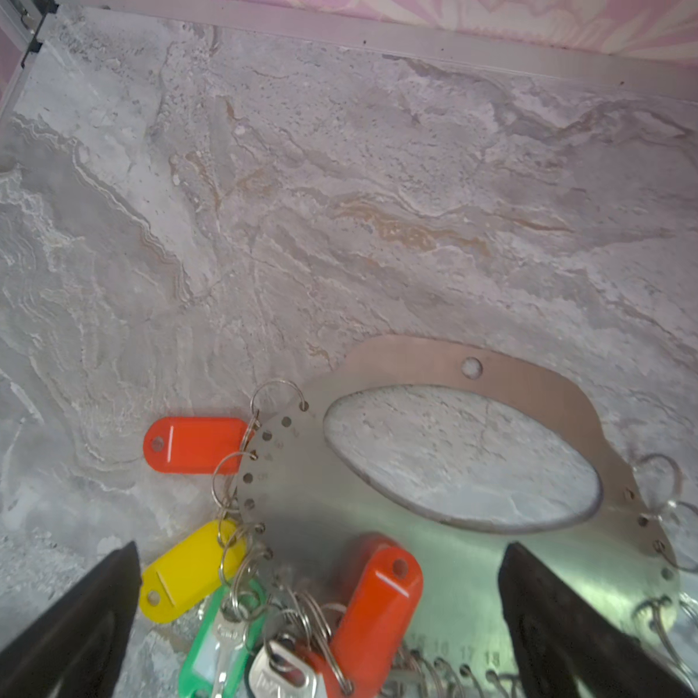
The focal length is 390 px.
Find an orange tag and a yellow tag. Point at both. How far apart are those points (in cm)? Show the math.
Orange tag: at (188, 444), depth ≈ 16.9 cm
Yellow tag: at (180, 577), depth ≈ 16.0 cm
Difference across the image ≈ 4.9 cm
Depth difference = 16.9 − 16.0 = 0.9 cm
Total distance = √(difference across the image² + depth difference²) = √(4.9² + 0.9²) = 5.0 cm
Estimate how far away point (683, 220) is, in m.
0.180
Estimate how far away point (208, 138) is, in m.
0.210
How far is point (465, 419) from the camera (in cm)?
17.1
